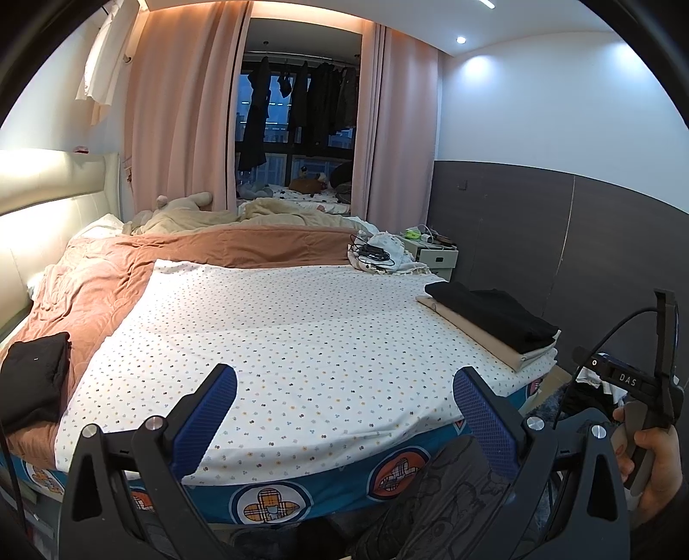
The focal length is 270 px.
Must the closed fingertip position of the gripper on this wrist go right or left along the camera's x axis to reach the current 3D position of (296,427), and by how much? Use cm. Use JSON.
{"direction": "left", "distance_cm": 6.5}

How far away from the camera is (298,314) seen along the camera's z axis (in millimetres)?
677

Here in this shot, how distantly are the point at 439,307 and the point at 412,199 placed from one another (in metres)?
1.41

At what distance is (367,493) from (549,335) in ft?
1.86

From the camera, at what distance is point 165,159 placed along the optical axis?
127.1 centimetres

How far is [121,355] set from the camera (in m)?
0.43

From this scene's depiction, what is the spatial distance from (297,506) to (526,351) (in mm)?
560

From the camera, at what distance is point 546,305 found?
1183 millimetres

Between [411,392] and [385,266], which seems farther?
[385,266]

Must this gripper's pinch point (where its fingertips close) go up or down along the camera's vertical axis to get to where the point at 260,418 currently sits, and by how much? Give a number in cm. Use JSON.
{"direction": "down", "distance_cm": 15.1}

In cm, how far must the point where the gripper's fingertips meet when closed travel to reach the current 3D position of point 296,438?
25.9

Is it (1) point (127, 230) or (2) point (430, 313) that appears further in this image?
(1) point (127, 230)

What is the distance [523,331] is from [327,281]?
643 millimetres

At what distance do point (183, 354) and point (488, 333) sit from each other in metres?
0.69

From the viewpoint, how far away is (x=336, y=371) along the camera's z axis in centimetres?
47.1

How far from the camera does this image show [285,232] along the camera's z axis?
108.9 cm

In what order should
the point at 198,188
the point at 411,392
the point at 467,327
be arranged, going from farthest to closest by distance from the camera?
the point at 198,188, the point at 467,327, the point at 411,392

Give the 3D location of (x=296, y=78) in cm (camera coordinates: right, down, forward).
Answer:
(-39.3, -181.1, 169.2)

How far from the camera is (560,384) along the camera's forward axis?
91.8 centimetres

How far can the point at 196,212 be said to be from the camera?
1255mm

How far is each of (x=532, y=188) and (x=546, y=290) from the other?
0.61m

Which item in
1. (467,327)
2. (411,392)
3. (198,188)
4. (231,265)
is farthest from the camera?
(198,188)

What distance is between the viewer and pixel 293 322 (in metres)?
0.64

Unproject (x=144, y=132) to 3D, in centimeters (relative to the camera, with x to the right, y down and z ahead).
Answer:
(-128.0, -102.1, 110.8)

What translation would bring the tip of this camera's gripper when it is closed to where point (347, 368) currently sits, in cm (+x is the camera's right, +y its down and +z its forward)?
(0.9, 11.0, 35.0)

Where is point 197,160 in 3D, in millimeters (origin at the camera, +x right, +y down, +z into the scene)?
(-933, -841, 1365)

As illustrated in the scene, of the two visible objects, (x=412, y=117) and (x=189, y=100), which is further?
(x=412, y=117)
